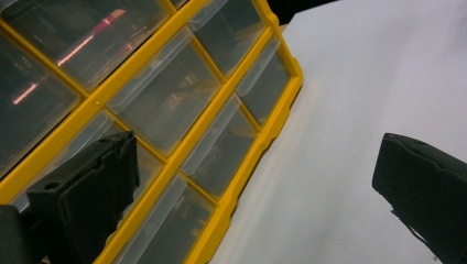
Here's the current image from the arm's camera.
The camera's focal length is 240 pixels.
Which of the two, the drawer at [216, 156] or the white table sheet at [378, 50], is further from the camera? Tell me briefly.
The white table sheet is farther.

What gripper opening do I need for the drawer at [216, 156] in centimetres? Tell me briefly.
About 10.9 cm, judging by the image.

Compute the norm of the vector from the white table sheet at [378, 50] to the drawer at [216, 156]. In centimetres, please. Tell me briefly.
That's roughly 30.1 cm.

